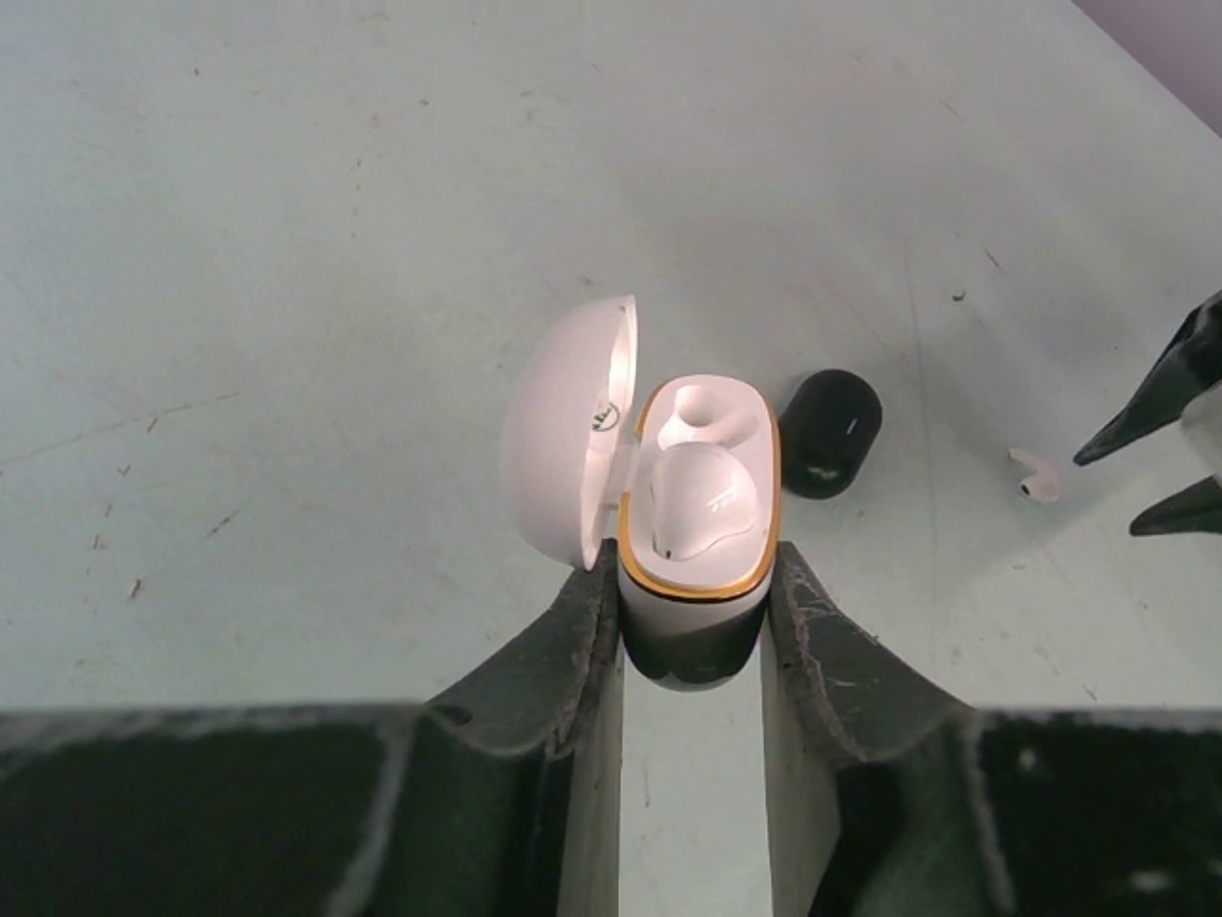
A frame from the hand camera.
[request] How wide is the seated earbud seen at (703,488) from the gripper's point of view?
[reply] Around 1.4 centimetres, I'd say.
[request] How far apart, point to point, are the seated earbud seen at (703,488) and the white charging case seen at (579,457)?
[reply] Looks like 1.8 centimetres.
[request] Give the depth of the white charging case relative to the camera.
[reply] 10.2 centimetres, roughly.
